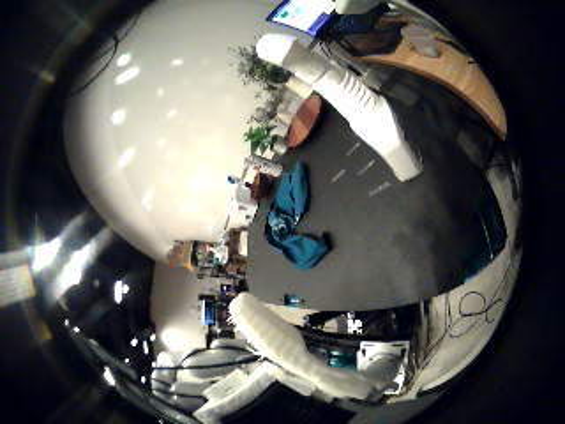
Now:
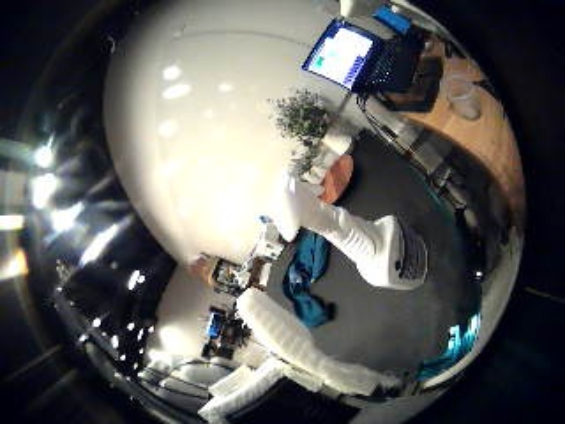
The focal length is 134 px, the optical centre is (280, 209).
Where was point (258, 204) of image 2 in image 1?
[223, 167]
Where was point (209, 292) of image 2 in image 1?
[193, 280]
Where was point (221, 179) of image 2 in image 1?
[179, 147]
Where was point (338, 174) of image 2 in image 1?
[305, 114]
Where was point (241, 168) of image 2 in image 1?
[199, 129]
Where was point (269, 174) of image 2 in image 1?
[231, 130]
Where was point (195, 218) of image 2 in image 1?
[158, 201]
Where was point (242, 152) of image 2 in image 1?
[200, 111]
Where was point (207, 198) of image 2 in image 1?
[167, 174]
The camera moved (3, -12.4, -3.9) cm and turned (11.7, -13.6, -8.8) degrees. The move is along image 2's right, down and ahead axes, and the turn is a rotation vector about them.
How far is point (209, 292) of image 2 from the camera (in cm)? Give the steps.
In image 1: (193, 280)
Lens distortion: too large to triangulate
Depth ≈ 475.4 cm
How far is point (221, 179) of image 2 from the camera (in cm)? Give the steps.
In image 1: (179, 147)
Lens distortion: too large to triangulate
Depth ≈ 109.0 cm
